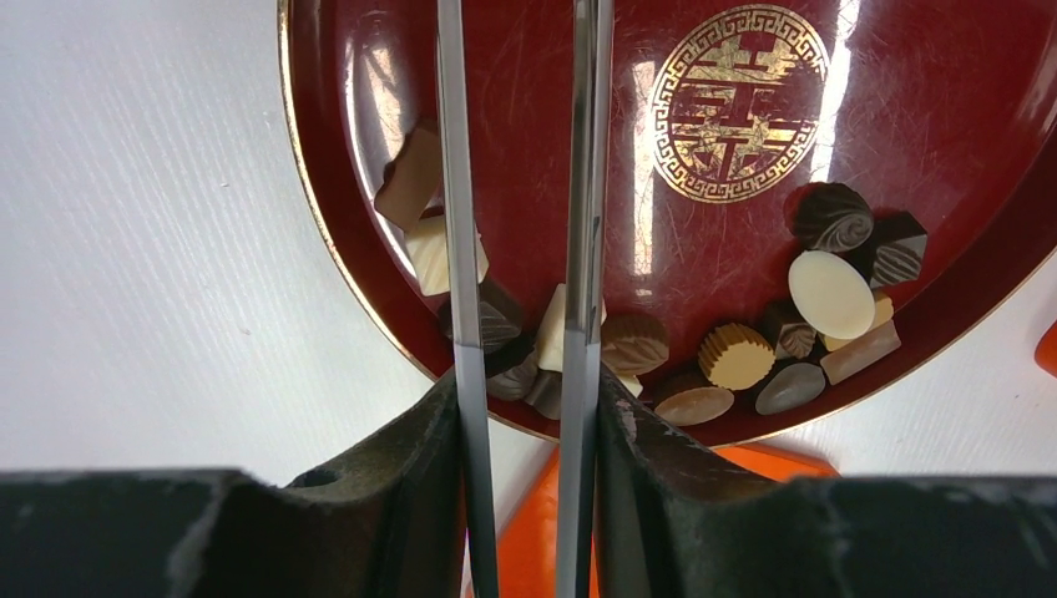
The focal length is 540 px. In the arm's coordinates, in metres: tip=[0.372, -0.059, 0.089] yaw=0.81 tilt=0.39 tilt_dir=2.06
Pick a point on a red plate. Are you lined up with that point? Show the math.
Red plate: at (883, 96)
Going straight down, the gripper lands at: (506, 257)
Offset right in the picture ~ 0.144 m
Offset up in the picture ~ 0.058 m
Picture right, in the arm's axes = (cos(yaw), sin(yaw)) = (cos(0.81), sin(0.81)) = (0.689, 0.724)
Picture up, in the arm's axes = (-sin(yaw), cos(yaw)) = (-0.724, 0.689)
Move = offset right * picture right + offset up * picture up = 0.144 * (0.689, 0.724) + 0.058 * (-0.724, 0.689) = (0.057, 0.144) m
New position = tip + move = (0.372, -0.059) + (0.057, 0.144) = (0.429, 0.085) m
Distance to move = sqrt(0.057**2 + 0.144**2) = 0.155 m
Lined up (within 0.02 m)? 0.155 >= 0.02, so no
